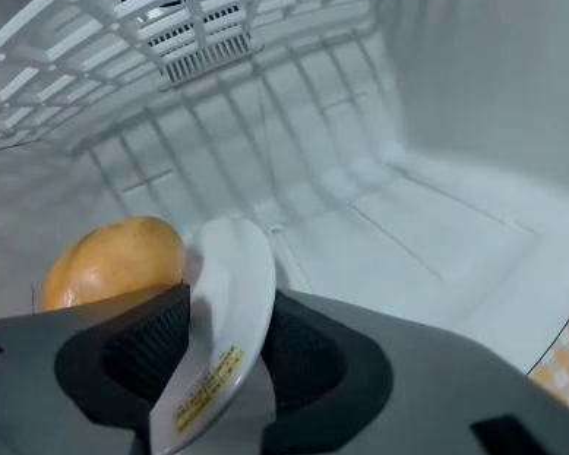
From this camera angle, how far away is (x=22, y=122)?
0.208 ft

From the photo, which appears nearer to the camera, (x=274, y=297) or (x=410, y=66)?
(x=274, y=297)

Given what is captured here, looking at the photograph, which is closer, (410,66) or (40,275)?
(40,275)

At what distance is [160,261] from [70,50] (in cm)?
10.9

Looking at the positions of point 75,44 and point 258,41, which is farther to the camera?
point 258,41

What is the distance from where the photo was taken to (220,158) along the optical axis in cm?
19.5

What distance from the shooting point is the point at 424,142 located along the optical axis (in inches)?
8.32

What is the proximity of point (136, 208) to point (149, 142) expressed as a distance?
0.071 metres

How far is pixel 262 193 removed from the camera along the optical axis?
0.223m

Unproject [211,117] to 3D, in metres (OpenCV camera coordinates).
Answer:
(-0.063, -0.099, 0.175)

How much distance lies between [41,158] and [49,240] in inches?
3.12

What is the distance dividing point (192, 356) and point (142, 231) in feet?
0.236

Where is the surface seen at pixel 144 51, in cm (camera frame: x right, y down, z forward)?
(-7.6, -10.0, 8.3)

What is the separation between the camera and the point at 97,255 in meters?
0.085

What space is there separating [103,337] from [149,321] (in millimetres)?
23

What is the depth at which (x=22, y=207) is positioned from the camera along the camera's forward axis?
0.089 meters

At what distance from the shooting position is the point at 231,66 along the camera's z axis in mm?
159

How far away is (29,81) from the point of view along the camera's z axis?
4.0 cm

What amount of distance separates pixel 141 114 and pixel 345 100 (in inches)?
7.89

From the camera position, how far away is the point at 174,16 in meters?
0.068

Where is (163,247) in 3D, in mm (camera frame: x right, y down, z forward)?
(-61, 13, 103)
